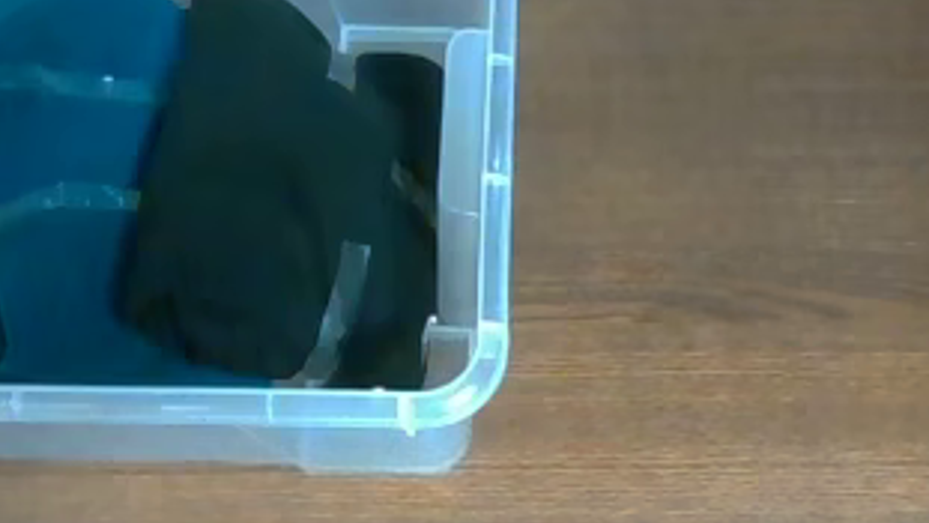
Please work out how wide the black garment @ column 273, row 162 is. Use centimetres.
9.5cm
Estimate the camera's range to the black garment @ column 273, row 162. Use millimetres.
368mm
